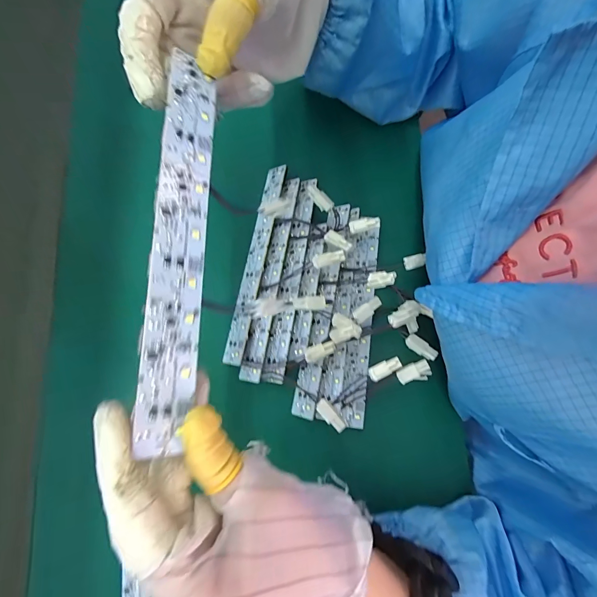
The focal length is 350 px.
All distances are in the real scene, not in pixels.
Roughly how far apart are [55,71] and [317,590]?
42.7 cm

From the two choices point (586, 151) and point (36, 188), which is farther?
point (36, 188)

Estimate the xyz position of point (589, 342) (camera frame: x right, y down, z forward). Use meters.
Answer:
(0.133, 0.020, 0.161)

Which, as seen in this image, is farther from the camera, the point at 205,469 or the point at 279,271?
the point at 279,271

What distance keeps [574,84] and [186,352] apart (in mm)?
220

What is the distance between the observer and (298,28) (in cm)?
22.0

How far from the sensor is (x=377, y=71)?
0.30 meters

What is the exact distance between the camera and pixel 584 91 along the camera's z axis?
166mm

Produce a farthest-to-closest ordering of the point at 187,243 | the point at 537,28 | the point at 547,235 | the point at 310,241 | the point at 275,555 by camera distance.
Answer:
1. the point at 310,241
2. the point at 537,28
3. the point at 547,235
4. the point at 187,243
5. the point at 275,555

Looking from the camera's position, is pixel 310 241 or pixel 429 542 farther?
pixel 310 241

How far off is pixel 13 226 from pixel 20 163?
8.6cm

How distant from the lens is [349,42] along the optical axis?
0.800 feet

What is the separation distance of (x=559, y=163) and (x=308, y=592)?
22.7cm

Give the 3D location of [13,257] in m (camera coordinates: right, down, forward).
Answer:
(-0.357, -0.051, 0.441)

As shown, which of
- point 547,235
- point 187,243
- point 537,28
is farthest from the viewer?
point 537,28

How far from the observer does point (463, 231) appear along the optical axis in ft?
0.71

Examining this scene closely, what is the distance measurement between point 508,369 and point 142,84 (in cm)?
24.5

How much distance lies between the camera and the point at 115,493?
0.12m

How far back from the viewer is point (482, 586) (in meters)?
0.20

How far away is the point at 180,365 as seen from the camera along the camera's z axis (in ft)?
0.50

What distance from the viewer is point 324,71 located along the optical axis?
0.872ft

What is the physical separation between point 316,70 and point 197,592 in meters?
0.31

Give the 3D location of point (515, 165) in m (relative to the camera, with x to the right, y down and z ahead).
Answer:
(0.113, -0.070, 0.184)
